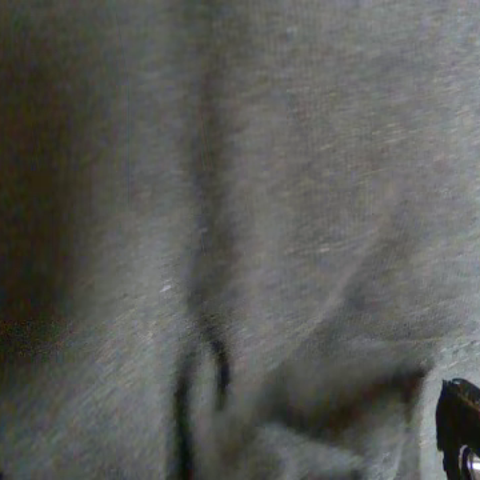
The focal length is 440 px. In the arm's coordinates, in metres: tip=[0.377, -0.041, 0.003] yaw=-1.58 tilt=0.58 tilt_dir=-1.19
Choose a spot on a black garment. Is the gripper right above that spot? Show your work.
Black garment: pixel (240, 214)
Where the gripper would land: (242, 353)
Error right in the picture ≈ 0.001 m
Error up in the picture ≈ 0.037 m
Picture right, in the arm's axes = (cos(yaw), sin(yaw)) = (cos(-1.58), sin(-1.58)) = (-0.009, -1.000)
Picture up, in the arm's axes = (-sin(yaw), cos(yaw)) = (1.000, -0.009)
Move = error right * picture right + error up * picture up = 0.001 * (-0.009, -1.000) + 0.037 * (1.000, -0.009) = (0.037, -0.001) m
Target = tip + move = (0.377, -0.041) + (0.037, -0.001) = (0.414, -0.042) m
Distance to move = sqrt(0.037^2 + (-0.001)^2) = 0.037 m
Lined up (within 0.02 m)? 0.037 >= 0.02, so no
